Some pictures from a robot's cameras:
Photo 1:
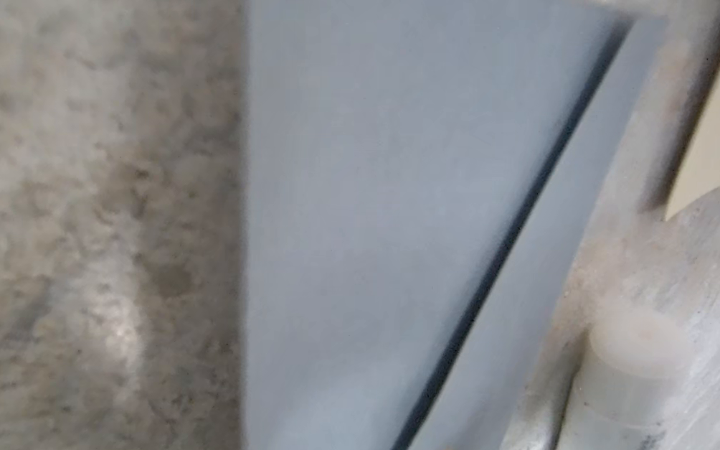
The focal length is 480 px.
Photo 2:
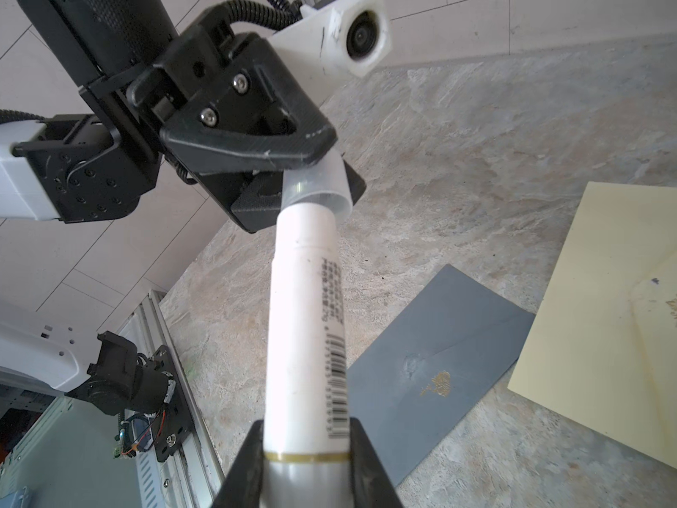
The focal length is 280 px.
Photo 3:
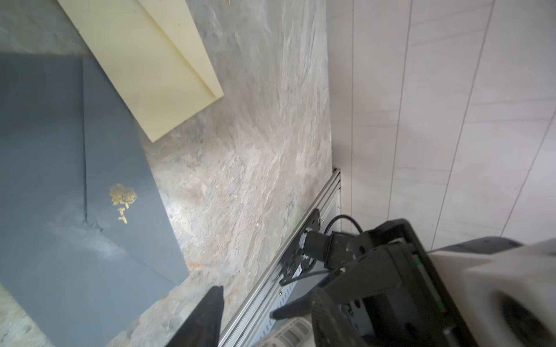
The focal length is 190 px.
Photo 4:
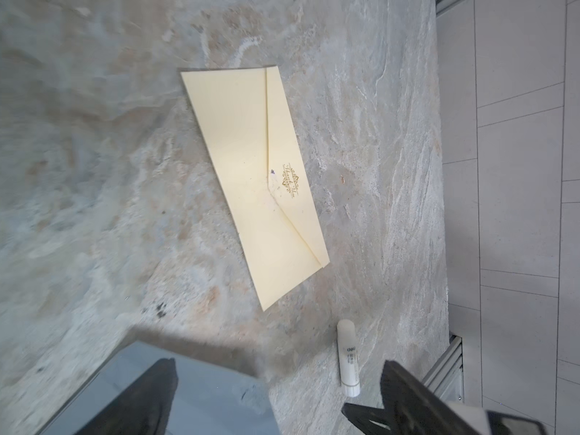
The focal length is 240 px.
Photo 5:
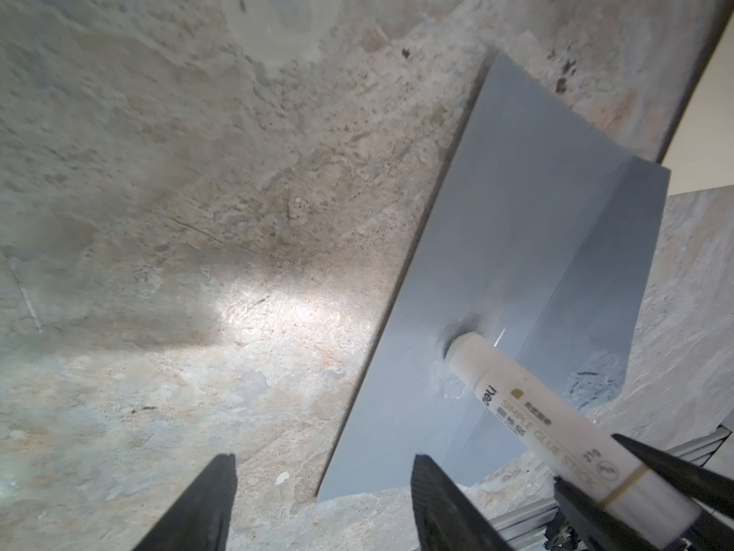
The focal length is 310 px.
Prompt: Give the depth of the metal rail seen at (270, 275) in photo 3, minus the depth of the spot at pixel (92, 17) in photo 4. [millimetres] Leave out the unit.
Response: 227

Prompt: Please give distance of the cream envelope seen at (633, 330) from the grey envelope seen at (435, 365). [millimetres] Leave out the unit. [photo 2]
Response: 150

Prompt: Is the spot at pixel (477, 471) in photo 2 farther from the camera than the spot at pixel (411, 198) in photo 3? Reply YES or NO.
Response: NO

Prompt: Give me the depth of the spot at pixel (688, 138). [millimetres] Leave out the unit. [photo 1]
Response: 154

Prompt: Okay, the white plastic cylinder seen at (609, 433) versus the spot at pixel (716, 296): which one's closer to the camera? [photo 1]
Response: white plastic cylinder seen at (609, 433)

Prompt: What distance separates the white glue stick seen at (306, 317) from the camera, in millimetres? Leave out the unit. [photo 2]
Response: 81

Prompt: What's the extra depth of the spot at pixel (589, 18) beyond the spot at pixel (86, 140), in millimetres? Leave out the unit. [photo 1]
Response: 56

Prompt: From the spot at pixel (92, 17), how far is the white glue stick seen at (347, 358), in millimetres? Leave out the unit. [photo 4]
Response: 401

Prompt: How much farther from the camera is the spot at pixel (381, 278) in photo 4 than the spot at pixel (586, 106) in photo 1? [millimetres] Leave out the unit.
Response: 294

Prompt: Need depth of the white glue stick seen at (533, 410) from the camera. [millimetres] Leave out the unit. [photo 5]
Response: 139

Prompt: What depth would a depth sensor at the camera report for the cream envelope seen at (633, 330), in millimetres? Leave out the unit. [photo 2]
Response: 261

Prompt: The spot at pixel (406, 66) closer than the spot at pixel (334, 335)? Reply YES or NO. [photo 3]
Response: NO

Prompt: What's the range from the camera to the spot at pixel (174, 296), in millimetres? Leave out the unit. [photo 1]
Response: 61

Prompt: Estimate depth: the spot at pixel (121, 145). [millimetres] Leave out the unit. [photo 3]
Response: 171

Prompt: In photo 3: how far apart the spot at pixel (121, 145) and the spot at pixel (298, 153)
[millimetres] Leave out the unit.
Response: 335

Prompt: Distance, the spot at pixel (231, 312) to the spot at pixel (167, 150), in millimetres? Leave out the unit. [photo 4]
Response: 151

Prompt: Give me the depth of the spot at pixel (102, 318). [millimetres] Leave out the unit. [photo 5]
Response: 91

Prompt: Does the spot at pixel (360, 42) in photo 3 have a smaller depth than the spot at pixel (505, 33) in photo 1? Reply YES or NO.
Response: NO

